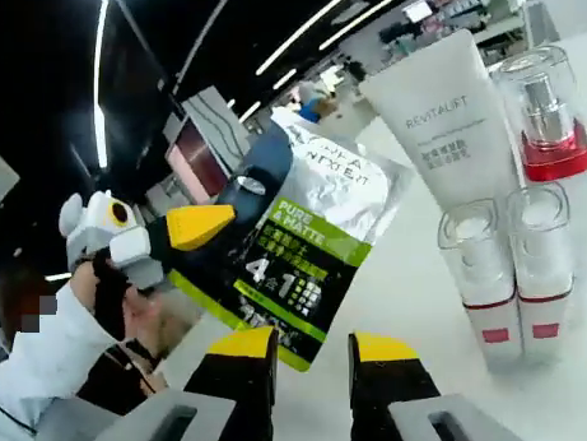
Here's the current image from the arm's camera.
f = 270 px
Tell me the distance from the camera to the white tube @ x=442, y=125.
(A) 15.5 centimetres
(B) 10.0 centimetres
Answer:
B
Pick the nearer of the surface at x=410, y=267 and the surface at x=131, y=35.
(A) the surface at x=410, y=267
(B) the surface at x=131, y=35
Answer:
A
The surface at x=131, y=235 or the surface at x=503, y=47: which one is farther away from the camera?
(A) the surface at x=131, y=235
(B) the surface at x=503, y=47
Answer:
B
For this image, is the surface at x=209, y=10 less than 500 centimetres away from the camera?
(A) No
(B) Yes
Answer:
B
